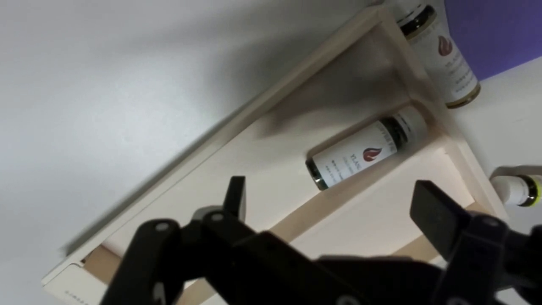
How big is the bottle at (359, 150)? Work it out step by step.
Physical size ≈ 7.8 cm
Endpoints: (311, 175), (423, 118)
Apparent size = √((423 - 311)² + (175 - 118)²) = 126 px
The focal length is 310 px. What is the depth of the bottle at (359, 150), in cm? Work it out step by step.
Distance = focal length · physical size / apparent size = 310 · 7.8 / 126 = 19.2 cm
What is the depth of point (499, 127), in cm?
22.4
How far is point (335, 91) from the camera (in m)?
0.205
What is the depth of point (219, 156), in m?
0.218
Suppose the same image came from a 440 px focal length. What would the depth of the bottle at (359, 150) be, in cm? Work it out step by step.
Distance = focal length · physical size / apparent size = 440 · 7.8 / 126 = 27.2 cm
